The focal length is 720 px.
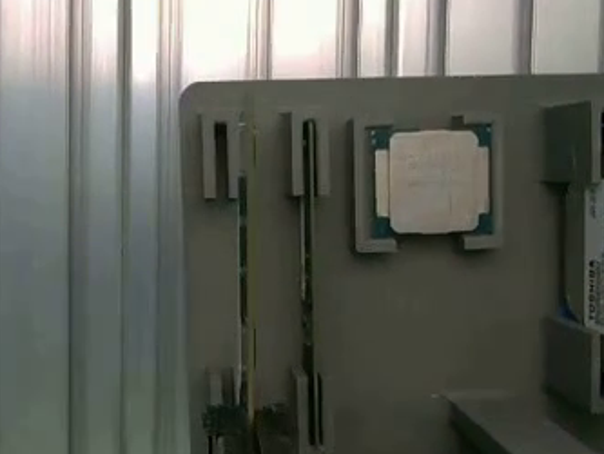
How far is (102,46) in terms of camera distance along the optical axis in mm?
304

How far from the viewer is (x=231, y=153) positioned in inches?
11.30

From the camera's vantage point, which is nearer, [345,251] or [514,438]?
[514,438]

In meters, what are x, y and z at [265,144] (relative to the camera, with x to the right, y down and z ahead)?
(-0.016, -0.036, 0.309)

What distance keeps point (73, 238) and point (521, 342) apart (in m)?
0.20

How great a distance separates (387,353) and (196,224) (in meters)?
0.10

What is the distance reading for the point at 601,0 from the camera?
33.6 centimetres

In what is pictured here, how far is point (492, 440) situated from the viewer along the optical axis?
0.29m

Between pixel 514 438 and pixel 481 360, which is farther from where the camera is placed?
pixel 481 360

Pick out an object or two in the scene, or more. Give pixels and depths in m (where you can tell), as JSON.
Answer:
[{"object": "square silver processor", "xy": [438, 186], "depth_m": 0.308}, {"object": "holder", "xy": [419, 364], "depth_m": 0.326}, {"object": "ram", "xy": [242, 309]}]

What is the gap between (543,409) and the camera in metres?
0.34

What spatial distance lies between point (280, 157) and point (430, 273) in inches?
3.30

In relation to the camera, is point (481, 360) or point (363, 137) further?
point (481, 360)

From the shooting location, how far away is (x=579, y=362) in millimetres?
308

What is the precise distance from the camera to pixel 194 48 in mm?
309

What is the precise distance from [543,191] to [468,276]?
50mm

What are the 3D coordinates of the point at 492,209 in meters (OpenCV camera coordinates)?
(0.080, -0.008, 0.315)

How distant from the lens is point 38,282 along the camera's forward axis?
306mm
